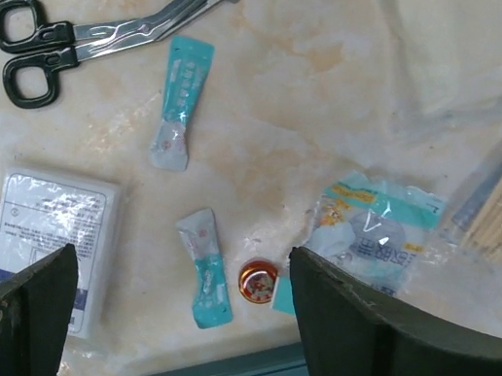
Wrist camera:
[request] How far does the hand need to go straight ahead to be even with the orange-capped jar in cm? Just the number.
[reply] 4.6
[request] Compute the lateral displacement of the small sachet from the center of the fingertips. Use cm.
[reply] right: 1.2
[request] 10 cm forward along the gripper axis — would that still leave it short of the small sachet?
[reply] No
